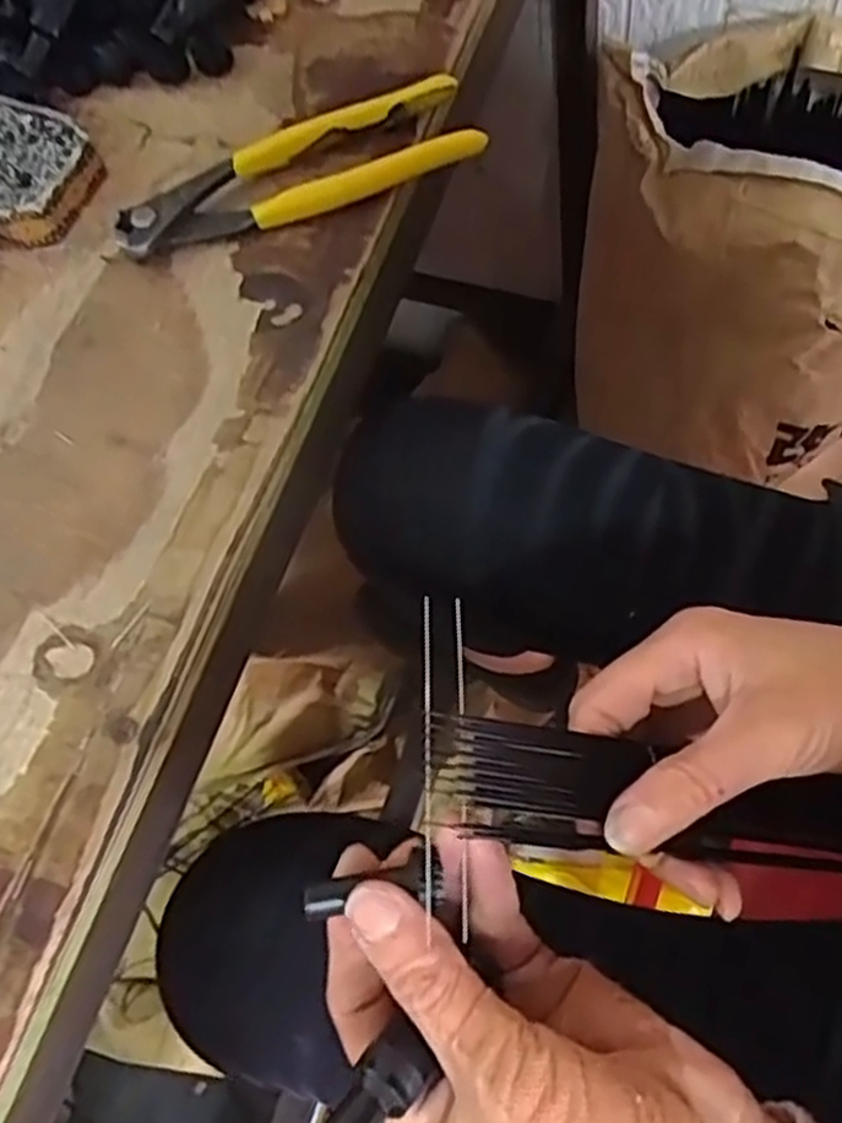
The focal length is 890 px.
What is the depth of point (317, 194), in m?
0.391
